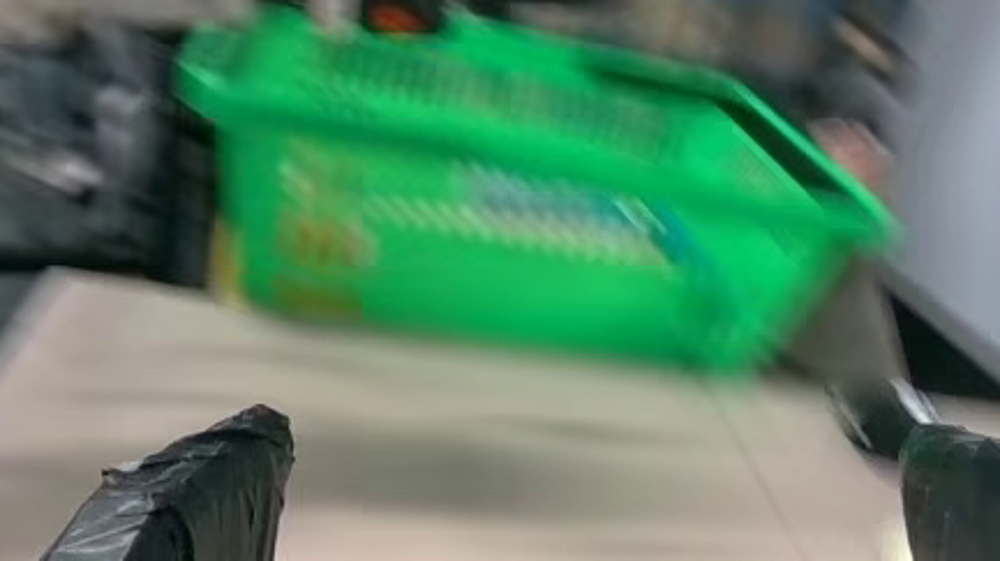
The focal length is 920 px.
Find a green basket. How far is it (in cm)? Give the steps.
Position in the image: (631, 232)
Endpoints: (221, 145), (887, 234)
Span in the image = √((887 - 221)² + (234 - 145)²) = 672 px
Actual span ≈ 38.0 cm
Distance = focal length · actual span / span in the image = 920 · 38.0 / 672 = 52.0 cm
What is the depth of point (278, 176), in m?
0.480
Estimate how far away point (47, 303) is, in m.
0.461
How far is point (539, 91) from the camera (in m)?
0.723
